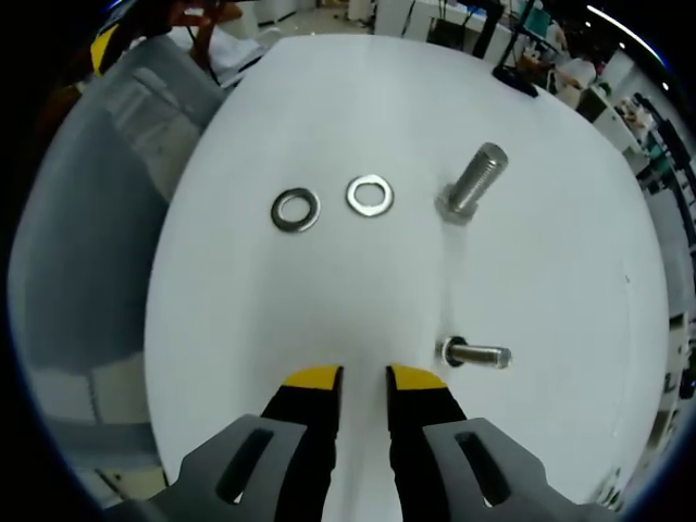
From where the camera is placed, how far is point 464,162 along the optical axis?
179 mm

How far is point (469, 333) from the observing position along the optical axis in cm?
13.7

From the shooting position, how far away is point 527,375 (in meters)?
0.127

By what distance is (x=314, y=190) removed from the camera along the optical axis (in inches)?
6.42

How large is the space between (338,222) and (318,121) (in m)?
0.115

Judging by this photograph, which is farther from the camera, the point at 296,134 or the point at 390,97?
the point at 390,97

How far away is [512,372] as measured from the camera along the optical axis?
128 mm

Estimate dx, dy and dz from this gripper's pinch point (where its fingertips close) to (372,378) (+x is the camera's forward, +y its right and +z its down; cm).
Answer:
(0.2, 0.6, 0.7)

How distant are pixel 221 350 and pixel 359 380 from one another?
9.3 cm

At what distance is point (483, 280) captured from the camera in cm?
14.8

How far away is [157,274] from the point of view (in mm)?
139

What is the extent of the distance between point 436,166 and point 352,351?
0.159 metres

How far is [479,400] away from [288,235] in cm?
17.6

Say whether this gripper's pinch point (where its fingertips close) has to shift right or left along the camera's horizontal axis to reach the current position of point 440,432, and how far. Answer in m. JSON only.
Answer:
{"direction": "right", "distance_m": 0.023}

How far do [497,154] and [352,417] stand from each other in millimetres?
175

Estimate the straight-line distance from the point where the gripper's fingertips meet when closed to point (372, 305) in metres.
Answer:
0.041

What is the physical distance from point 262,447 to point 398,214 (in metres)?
0.154

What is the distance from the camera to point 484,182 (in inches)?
4.62

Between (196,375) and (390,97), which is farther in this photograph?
(390,97)

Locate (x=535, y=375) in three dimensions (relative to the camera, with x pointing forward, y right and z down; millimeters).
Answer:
(127, 144, 89)

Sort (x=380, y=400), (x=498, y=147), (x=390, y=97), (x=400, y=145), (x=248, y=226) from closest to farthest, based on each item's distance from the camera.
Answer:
1. (x=498, y=147)
2. (x=380, y=400)
3. (x=248, y=226)
4. (x=400, y=145)
5. (x=390, y=97)

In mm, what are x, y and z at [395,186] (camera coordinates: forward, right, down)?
(167, 30, -60)

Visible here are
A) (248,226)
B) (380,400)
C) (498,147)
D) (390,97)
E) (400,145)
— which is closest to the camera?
(498,147)

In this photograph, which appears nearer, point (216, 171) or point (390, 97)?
point (216, 171)

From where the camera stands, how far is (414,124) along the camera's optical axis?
190mm

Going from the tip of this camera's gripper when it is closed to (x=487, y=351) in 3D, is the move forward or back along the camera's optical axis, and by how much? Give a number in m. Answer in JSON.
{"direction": "back", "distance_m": 0.041}

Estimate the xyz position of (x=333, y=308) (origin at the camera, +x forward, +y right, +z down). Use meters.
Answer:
(0.139, -0.014, 0.026)
